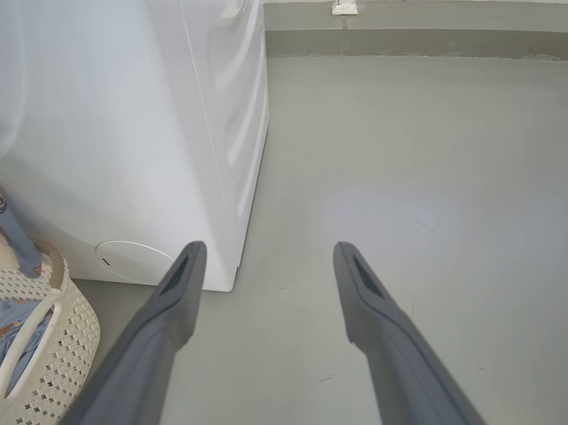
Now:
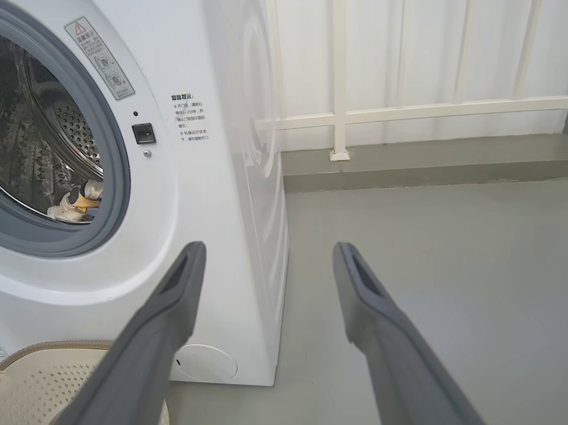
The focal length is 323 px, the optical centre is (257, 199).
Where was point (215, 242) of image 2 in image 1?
[110, 75]
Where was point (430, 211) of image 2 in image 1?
[449, 88]
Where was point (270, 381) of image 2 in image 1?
[228, 286]
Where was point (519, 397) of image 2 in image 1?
[536, 317]
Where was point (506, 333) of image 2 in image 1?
[528, 240]
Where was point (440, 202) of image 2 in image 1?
[462, 78]
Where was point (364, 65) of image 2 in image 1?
out of view
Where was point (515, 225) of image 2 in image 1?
[551, 111]
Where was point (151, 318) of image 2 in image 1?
on the gripper
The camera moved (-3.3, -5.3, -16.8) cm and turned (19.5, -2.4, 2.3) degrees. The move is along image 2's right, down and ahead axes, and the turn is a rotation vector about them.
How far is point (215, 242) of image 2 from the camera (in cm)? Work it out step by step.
In image 1: (110, 75)
Lens distortion: small
With the camera's turn undone = (110, 75) rotated by (-19.5, 2.4, -2.3) degrees = (132, 197)
Shift in x = 132 − 215 = -83 px
Pixels from centre = 132 − 257 = -125 px
Depth = (focal length × move right − pixels from centre × move ahead) / shift = (323 × (-3.3) − (-125) × (-16.8)) / (-83) = (-1065.9 − 2100) / (-83) = -3165.9 / (-83) = 38.1 cm
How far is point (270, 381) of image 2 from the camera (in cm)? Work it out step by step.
In image 1: (228, 286)
Lens distortion: small
With the camera's turn undone = (228, 286) rotated by (-19.5, 2.4, -2.3) degrees = (244, 422)
Shift in y = 422 − 381 = 41 px
Pixels from centre = 422 − 199 = 223 px
Depth = (focal length × move down − pixels from centre × move ahead) / shift = (323 × (-5.3) − 223 × (-16.8)) / 41 = (-1711.9 − (-3746.4)) / 41 = 2034.5 / 41 = 49.6 cm
